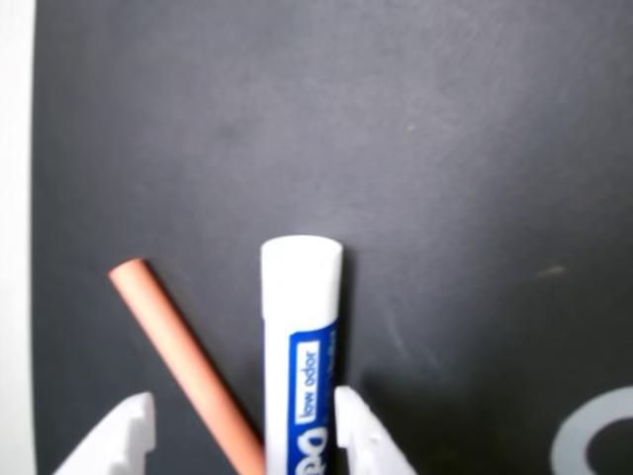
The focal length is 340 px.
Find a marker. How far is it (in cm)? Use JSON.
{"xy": [300, 264], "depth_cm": 7.6}
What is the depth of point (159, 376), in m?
0.122
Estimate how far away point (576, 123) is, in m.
0.064
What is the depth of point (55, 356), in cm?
14.0
